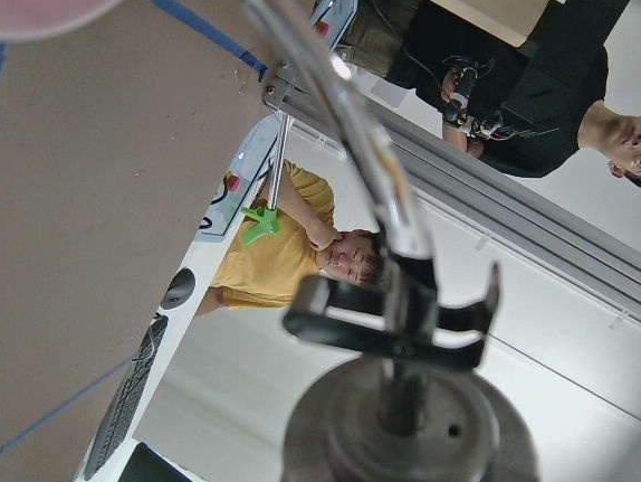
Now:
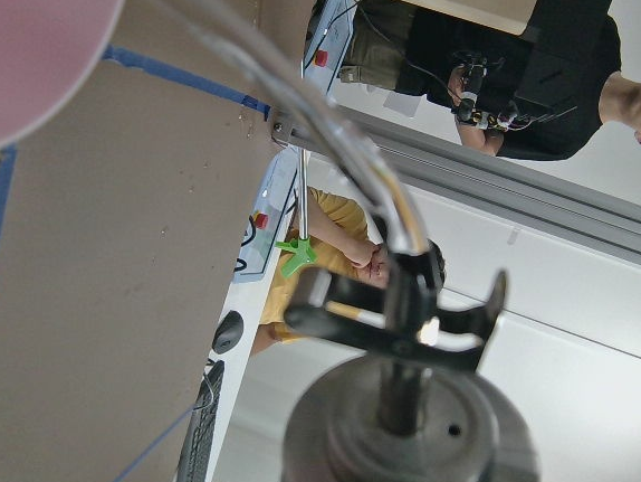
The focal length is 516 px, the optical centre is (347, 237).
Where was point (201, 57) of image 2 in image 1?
[210, 0]
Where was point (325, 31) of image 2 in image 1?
[330, 3]
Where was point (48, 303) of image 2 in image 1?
[7, 226]
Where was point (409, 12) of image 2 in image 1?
[413, 3]
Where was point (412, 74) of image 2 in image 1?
[405, 65]
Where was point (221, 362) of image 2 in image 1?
[165, 318]
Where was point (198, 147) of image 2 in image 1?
[189, 93]
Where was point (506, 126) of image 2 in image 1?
[488, 135]
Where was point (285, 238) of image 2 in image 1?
[251, 205]
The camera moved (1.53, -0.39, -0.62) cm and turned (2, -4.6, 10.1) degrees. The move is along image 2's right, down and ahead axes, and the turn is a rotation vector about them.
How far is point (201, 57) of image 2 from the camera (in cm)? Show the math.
In image 1: (210, 0)
Lens distortion: small
Without the rotation = (210, 0) rotated by (-2, 4.6, -10.1) degrees = (219, 49)
Shift in x = 219 - 201 = 18 px
Pixels from centre = 219 - 347 = -128 px
Depth = (focal length * move right - pixels from centre * move ahead) / shift = (516 * 1.53 - (-128) * (-0.62)) / 18 = (789.48 - 79.36) / 18 = 710.12 / 18 = 39.5 cm
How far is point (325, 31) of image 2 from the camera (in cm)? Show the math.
In image 1: (330, 3)
Lens distortion: small
Without the rotation = (330, 3) rotated by (-2, 4.6, -10.1) degrees = (333, 28)
Shift in x = 333 - 325 = 8 px, too small to triangulate
Estimated depth: about 95.5 cm
